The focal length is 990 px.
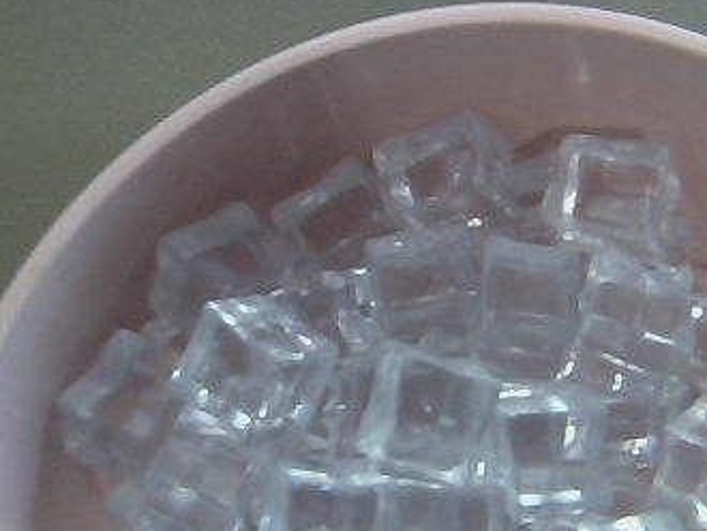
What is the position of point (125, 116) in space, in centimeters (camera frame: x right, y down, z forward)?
(-6.0, -3.9, 25.8)

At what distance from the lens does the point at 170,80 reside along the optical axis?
26.0 cm

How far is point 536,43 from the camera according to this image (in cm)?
18.2

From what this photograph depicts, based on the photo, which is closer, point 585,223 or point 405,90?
point 405,90

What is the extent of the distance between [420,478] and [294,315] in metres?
0.043

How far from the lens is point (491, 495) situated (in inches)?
8.35

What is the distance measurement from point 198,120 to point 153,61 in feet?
0.338

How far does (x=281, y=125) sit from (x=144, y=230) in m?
0.034

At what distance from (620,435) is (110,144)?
0.145 meters

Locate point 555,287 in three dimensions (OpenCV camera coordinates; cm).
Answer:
(4.4, 0.5, 21.8)

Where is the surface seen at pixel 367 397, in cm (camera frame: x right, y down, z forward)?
(0.3, 2.8, 20.8)

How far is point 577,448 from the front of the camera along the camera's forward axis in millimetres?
215

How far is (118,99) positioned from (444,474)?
12.9 centimetres

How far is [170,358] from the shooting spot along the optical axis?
20.8cm

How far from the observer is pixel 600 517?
21.7 cm

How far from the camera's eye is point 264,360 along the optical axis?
7.96 inches

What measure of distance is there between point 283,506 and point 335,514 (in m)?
0.011

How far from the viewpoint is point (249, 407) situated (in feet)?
0.666

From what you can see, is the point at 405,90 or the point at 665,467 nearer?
the point at 405,90

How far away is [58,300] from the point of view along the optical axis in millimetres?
174
